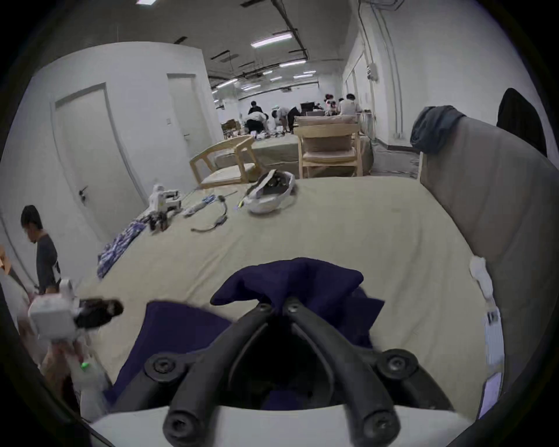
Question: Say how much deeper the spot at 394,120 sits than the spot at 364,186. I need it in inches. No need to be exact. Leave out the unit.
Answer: 63

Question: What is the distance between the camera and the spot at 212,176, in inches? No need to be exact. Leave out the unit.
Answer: 58

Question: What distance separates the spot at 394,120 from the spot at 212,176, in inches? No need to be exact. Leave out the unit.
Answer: 134

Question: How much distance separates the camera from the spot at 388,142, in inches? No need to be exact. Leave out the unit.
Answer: 103

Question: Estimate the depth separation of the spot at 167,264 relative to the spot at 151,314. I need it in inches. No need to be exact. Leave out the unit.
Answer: 7

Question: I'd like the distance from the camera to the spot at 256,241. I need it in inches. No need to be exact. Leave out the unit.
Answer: 21

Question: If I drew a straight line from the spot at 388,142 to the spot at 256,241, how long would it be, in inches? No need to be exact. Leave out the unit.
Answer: 139

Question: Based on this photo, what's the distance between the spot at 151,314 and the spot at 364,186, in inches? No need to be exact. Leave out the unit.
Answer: 37

